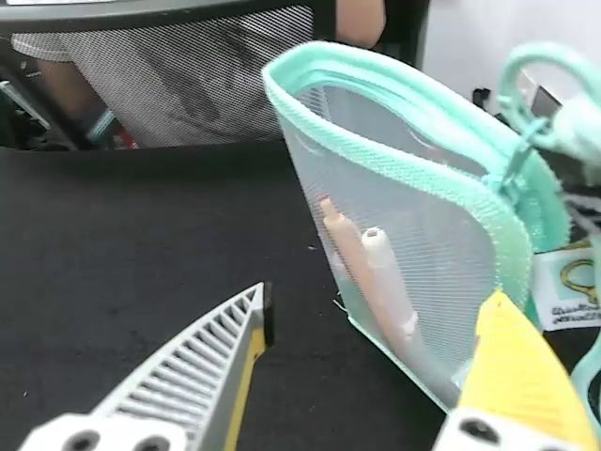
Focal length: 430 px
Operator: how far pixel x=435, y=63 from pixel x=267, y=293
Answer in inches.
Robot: about 87.5 in
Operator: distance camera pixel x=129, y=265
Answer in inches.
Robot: about 14.6 in
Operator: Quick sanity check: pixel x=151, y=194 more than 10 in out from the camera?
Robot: yep
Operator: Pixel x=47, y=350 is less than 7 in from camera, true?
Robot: nope
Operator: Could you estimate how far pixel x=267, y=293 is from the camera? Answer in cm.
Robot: about 11.7 cm
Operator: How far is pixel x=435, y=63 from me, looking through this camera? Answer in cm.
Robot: about 207.6 cm
